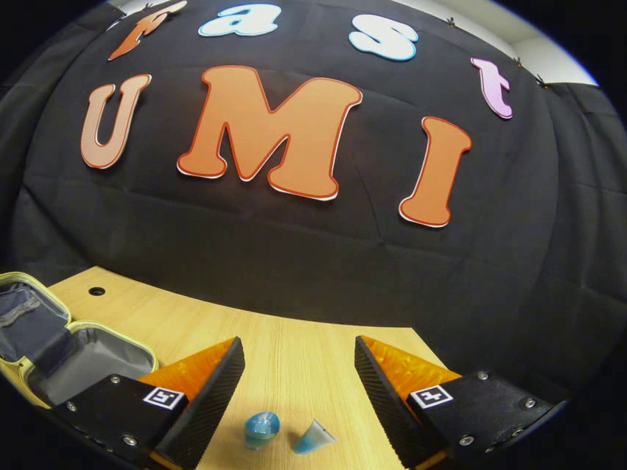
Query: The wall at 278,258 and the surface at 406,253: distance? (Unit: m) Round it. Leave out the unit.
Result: 0.29
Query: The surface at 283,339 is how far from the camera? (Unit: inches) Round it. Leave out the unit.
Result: 20
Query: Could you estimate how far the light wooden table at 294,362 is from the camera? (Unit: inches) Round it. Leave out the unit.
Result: 17
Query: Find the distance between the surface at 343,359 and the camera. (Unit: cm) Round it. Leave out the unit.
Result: 48
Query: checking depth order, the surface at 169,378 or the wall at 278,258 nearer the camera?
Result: surface at 169,378
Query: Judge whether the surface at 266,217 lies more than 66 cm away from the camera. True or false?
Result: false
